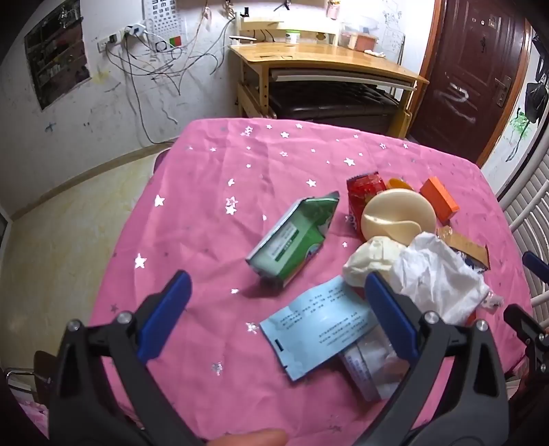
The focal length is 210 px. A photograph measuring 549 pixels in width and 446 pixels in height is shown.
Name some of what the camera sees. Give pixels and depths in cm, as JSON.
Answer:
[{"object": "green pouch", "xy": [295, 237], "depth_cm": 16.2}, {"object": "orange box", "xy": [441, 197], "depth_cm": 19.7}, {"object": "light blue packet", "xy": [319, 323], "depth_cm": 12.4}, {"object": "white plastic bag", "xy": [439, 274], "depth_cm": 8.8}, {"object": "pink starred tablecloth", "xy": [240, 192], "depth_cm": 21.5}, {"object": "cream round lid", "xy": [400, 213], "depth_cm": 15.8}]

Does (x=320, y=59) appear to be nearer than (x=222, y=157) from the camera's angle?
No

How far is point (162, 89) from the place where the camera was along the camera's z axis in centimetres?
107.9

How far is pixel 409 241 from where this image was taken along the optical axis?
14.5 centimetres

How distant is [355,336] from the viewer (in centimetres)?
11.3

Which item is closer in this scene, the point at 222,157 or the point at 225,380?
the point at 225,380

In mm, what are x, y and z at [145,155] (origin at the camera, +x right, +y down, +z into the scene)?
(-1066, -491, 1418)

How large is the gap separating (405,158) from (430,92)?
1.83 meters

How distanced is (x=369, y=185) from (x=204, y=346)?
187 millimetres

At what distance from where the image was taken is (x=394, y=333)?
0.07 meters

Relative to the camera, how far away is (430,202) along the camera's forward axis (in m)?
0.21

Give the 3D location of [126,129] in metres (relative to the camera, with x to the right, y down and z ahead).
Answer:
(-1.130, -0.647, 1.179)

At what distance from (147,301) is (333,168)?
230 mm

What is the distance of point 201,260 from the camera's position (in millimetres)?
167

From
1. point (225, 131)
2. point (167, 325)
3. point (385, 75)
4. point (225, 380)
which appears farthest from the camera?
point (385, 75)

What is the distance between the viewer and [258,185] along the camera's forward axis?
0.22 metres

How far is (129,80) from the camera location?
91.2cm

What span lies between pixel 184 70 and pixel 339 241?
144.8cm
